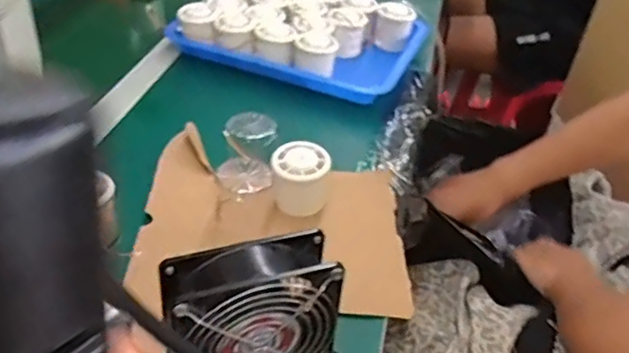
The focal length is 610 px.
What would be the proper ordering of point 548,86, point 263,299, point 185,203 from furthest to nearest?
point 548,86 → point 185,203 → point 263,299

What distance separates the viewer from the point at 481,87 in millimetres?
2233

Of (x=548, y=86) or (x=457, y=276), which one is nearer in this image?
(x=457, y=276)

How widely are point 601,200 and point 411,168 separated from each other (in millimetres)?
366

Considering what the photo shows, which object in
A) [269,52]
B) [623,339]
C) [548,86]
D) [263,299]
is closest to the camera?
[263,299]

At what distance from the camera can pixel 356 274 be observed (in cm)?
60.9

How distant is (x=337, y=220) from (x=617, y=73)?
0.73 metres

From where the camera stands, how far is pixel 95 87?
61.20 inches

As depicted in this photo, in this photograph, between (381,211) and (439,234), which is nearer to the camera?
(381,211)

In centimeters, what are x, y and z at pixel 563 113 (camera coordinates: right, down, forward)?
(51.7, -13.1, 129.7)

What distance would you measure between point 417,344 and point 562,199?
1.170 feet

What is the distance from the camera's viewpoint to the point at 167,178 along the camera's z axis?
626 millimetres

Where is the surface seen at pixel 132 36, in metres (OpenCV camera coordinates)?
(-0.498, -0.382, 1.647)

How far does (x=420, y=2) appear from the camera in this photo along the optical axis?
1188 mm

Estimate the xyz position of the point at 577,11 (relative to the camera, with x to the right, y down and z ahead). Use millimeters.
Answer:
(661, -417, 1569)

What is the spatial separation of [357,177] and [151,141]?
292 mm

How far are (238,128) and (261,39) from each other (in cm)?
22.3

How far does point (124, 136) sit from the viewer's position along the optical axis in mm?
752

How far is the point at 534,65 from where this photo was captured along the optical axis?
5.473ft

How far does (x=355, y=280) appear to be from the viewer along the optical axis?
0.61m

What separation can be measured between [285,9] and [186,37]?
0.493 feet

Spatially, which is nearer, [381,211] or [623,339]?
[623,339]

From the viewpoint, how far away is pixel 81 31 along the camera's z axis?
4.911ft
